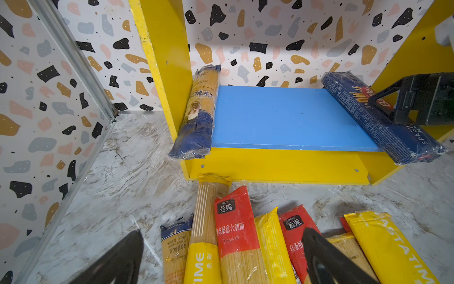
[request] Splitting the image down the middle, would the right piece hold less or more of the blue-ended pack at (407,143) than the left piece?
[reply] more
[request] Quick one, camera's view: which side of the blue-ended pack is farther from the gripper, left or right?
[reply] right
